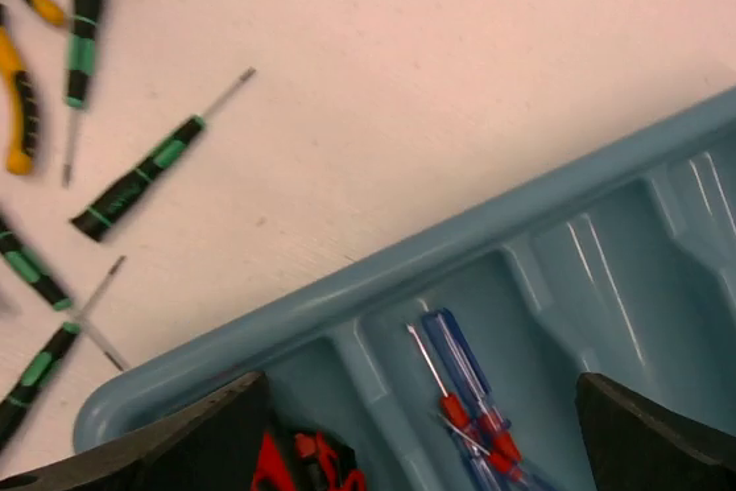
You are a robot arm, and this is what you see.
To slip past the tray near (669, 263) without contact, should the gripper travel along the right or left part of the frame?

Left

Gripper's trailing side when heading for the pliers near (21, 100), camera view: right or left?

Right

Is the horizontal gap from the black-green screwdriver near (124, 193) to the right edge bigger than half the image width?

Yes

